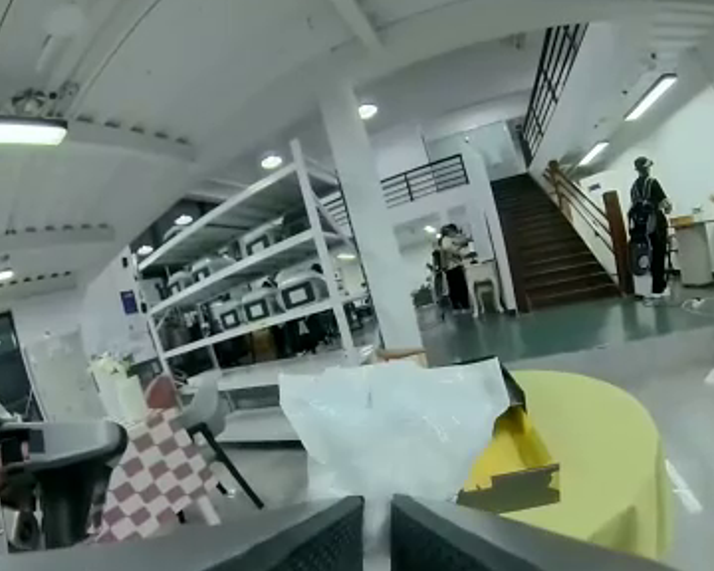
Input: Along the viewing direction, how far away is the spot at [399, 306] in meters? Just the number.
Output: 2.21
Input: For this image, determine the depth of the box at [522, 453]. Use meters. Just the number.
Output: 0.37
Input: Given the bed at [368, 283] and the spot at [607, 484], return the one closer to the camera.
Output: bed not found
